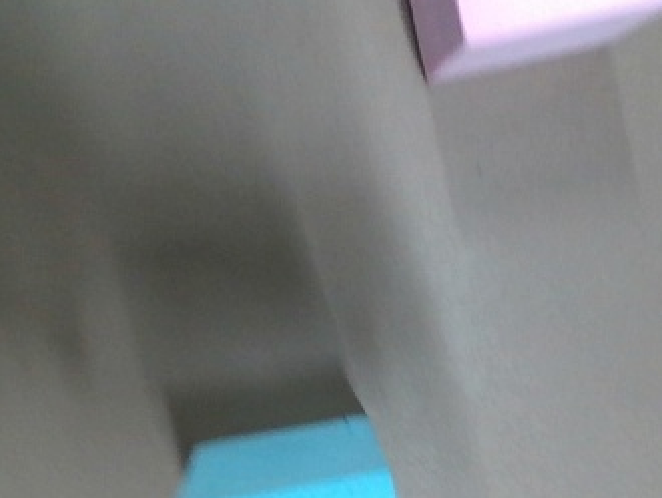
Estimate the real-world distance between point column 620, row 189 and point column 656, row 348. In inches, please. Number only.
2.2
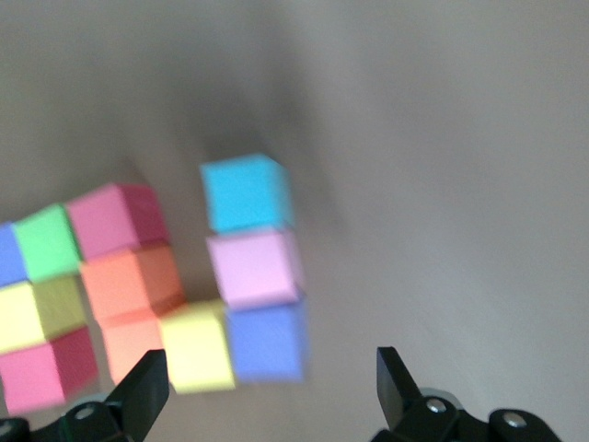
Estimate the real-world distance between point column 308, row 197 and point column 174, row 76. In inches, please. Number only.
7.7
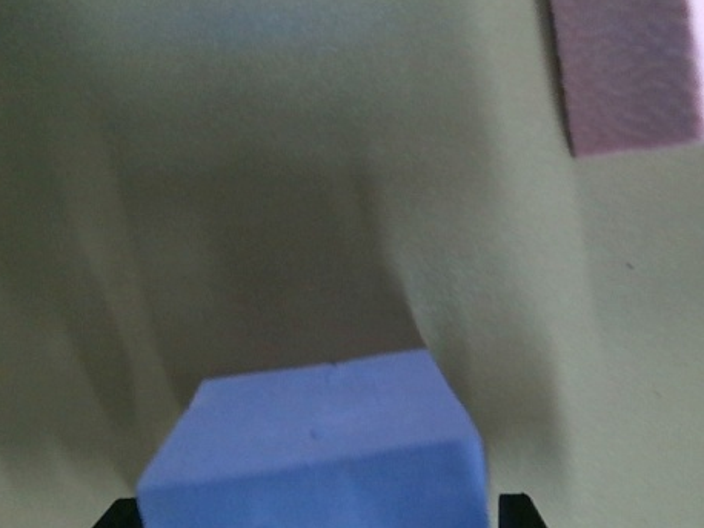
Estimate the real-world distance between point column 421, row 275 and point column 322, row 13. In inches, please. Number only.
2.8
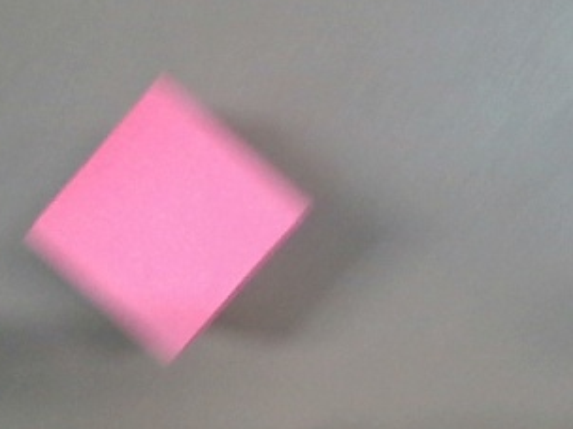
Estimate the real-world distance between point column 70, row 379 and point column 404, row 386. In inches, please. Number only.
5.1
